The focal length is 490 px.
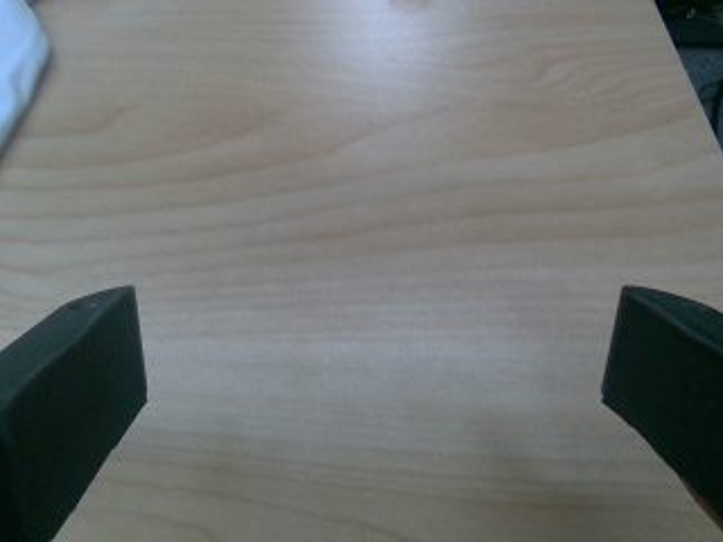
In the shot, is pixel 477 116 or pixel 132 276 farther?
pixel 477 116

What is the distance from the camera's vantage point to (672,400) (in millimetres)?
76

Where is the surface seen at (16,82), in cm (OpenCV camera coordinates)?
(-11.9, -6.5, 16.1)

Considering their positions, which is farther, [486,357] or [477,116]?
[477,116]

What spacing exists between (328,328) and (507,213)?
6.6cm

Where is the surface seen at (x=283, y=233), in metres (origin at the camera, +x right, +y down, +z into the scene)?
(-0.023, -0.011, 0.145)

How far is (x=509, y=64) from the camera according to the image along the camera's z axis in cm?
18.4

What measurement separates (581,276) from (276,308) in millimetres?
87

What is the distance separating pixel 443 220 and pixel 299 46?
9.1 cm

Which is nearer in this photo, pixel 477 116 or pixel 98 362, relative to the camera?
pixel 98 362

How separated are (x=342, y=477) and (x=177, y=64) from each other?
0.153m

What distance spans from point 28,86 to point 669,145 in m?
0.219

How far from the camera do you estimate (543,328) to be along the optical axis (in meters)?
0.135

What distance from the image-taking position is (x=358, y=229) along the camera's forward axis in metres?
0.147

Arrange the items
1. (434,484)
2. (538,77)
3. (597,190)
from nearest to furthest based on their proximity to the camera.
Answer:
(434,484), (597,190), (538,77)

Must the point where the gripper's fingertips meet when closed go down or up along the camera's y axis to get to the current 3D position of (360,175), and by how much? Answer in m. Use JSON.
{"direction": "up", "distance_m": 0.037}

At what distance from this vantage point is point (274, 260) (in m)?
0.140

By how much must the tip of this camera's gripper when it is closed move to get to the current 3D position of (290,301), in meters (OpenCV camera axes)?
(-0.022, 0.002, 0.022)

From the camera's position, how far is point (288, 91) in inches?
6.80

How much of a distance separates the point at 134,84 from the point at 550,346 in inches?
6.39

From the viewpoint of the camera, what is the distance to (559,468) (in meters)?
0.119

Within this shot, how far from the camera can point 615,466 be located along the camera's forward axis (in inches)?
4.71

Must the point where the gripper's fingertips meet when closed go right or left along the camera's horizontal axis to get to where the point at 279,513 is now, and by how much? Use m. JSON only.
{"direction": "left", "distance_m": 0.021}

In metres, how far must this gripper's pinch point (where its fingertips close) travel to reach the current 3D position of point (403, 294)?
0.027

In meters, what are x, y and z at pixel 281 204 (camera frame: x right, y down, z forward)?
(-0.025, -0.020, 0.150)

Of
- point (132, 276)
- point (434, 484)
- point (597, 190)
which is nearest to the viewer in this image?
point (434, 484)

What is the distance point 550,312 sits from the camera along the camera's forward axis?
0.137 metres
